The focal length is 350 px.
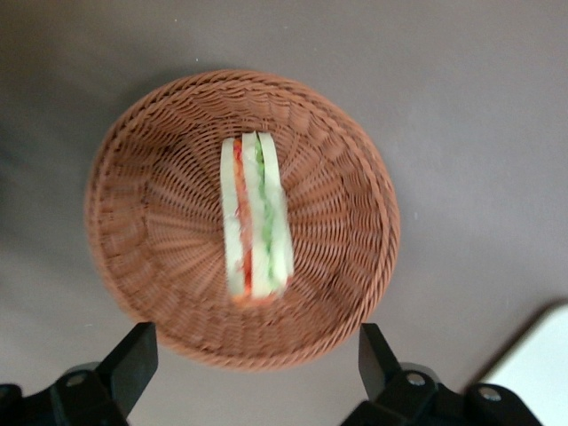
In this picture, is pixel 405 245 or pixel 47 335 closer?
pixel 405 245

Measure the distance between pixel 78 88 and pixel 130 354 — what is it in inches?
12.63

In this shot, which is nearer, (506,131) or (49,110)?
(506,131)

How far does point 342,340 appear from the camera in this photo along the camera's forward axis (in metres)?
0.339

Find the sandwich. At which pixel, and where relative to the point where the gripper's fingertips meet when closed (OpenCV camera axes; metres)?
(255, 217), offset (-0.012, -0.052, 0.106)

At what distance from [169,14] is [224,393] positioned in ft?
1.433

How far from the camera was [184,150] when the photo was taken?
0.340 metres

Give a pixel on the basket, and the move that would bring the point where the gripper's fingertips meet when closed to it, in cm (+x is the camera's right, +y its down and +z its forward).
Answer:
(151,221), offset (-13.1, -4.8, 19.9)

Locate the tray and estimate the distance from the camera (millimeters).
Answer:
[542,354], 391 millimeters

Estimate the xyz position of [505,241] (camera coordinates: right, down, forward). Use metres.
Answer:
(0.230, 0.025, 0.360)

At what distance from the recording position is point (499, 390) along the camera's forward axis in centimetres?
9.4

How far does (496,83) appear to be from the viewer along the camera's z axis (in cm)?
31.6

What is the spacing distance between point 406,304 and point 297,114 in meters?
0.245

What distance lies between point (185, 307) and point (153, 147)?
0.574 ft

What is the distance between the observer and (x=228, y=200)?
28.2 cm

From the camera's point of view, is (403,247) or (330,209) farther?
(403,247)

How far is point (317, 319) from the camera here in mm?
359

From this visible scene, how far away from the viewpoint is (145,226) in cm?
36.6

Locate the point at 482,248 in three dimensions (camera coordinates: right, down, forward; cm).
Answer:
(20.8, 3.2, 36.3)

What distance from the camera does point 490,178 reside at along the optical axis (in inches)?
13.44
